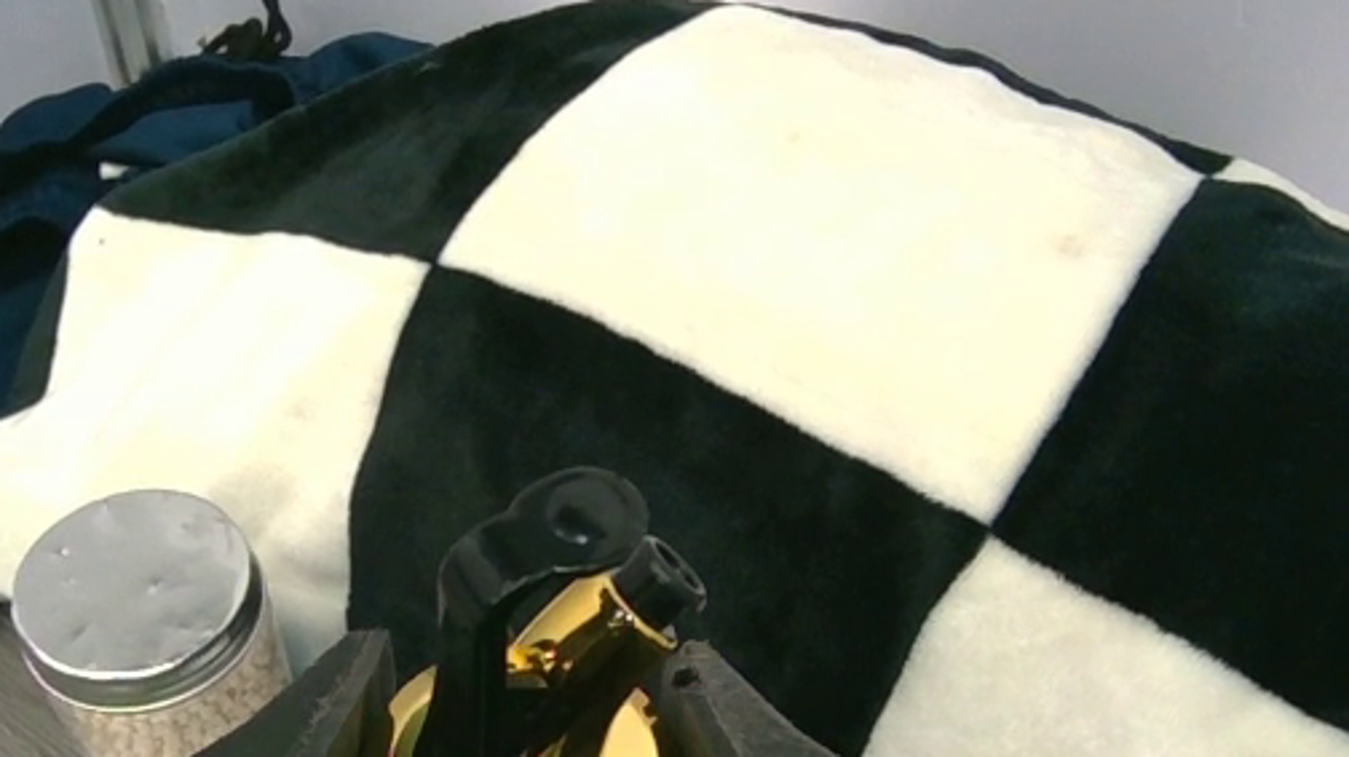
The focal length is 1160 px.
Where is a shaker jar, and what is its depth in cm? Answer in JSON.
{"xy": [143, 611], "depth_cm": 26.9}
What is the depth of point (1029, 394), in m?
0.246
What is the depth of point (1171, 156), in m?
0.310
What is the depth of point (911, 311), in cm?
25.9
